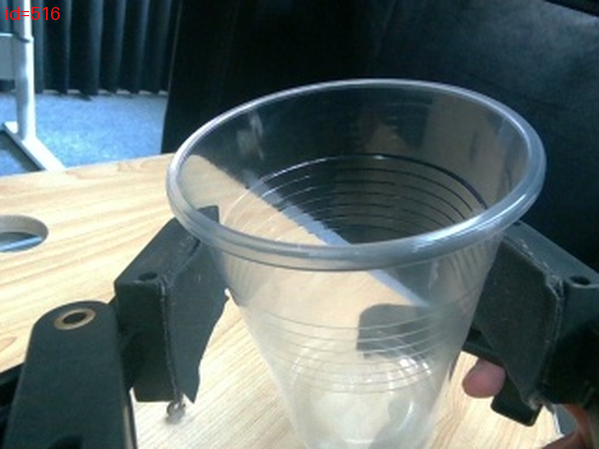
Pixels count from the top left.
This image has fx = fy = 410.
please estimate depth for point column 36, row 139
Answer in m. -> 1.54
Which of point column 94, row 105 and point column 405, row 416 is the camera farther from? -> point column 94, row 105
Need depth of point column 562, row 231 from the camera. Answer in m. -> 0.94
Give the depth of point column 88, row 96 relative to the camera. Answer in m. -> 2.12
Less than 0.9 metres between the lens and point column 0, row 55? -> no
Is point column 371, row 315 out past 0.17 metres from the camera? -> no
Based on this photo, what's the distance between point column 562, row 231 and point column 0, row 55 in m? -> 1.80
